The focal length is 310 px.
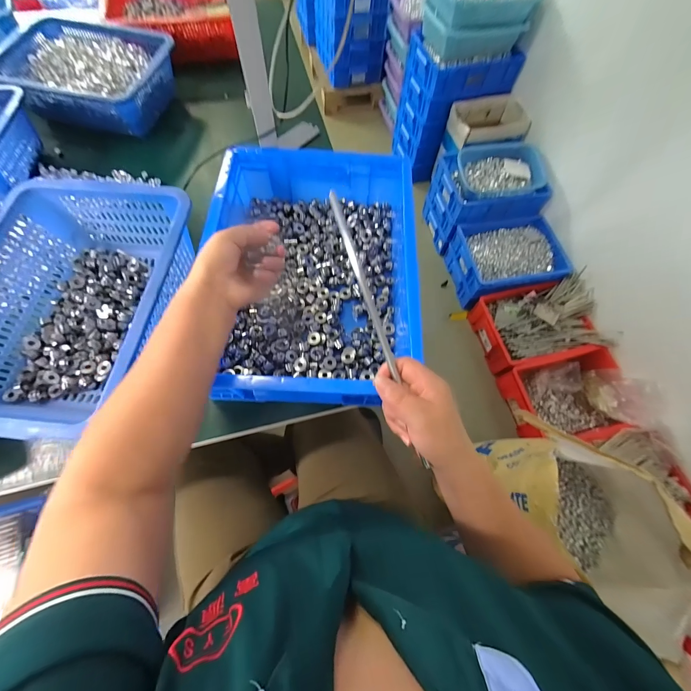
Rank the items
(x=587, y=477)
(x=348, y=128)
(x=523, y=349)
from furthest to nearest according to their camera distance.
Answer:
(x=348, y=128), (x=523, y=349), (x=587, y=477)

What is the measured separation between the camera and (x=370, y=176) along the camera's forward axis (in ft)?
1.768

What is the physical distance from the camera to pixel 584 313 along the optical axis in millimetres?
1374

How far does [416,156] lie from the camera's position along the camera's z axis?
5.319 feet

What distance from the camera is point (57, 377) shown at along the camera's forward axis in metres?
0.447

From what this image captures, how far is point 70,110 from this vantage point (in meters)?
0.632

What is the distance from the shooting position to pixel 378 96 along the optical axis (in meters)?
1.946

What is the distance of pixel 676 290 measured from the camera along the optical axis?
89.2cm

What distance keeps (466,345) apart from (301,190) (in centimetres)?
105.2

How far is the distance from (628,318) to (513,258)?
477mm

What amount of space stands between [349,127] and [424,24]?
94.3 cm

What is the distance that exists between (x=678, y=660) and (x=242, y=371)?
86.2 cm

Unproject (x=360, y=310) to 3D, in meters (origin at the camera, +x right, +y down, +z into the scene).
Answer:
(0.024, -0.057, 0.502)

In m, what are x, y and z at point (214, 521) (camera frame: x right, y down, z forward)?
(-0.241, 0.324, 0.564)

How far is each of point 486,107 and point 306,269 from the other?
5.323 ft

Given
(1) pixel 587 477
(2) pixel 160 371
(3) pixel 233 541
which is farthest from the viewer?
(1) pixel 587 477

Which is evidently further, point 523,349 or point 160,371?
point 523,349

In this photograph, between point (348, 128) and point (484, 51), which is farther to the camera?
point (348, 128)

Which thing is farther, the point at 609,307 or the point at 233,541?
the point at 609,307

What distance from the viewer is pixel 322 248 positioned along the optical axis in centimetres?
53.5

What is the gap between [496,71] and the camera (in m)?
1.399

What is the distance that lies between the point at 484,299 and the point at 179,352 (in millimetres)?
1292

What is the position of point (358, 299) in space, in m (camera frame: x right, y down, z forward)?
(0.021, -0.077, 0.513)
